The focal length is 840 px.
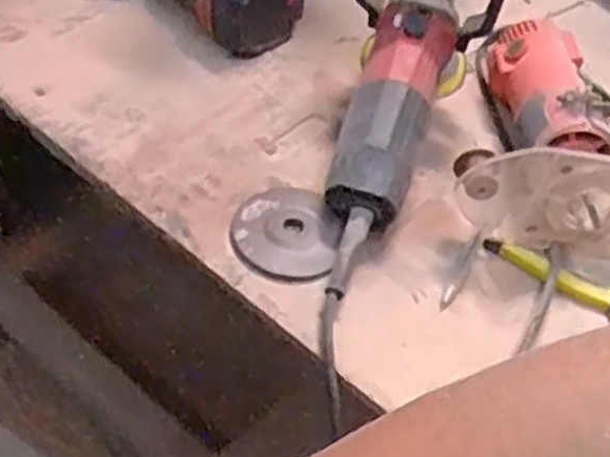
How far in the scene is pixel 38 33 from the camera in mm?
768

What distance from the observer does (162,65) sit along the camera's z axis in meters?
0.747

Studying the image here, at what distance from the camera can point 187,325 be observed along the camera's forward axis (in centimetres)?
138.7

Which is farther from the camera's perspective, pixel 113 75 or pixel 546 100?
pixel 113 75

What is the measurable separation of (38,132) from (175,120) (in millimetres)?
114

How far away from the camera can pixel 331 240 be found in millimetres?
619

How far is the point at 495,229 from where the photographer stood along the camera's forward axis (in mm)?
643

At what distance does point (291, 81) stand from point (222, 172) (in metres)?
0.142

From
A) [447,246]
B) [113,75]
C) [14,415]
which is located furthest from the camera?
[14,415]

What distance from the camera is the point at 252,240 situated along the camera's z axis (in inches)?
24.23

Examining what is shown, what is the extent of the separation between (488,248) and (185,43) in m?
0.335

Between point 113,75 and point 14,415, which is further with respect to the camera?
point 14,415

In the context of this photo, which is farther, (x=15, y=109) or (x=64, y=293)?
(x=64, y=293)

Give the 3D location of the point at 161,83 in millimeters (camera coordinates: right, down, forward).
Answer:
(-125, -127, 730)

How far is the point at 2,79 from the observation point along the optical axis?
74.2 centimetres

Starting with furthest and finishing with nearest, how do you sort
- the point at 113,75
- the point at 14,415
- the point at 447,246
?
the point at 14,415, the point at 113,75, the point at 447,246

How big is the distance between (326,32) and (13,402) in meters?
0.844

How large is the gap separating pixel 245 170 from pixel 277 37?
0.564ft

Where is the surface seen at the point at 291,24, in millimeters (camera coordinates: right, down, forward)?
(-12, -191, 776)

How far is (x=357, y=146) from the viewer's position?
1.995 ft

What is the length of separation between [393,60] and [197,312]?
815mm

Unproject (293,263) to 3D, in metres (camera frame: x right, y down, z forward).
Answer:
(-0.008, 0.024, 0.605)

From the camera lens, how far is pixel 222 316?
4.562 ft
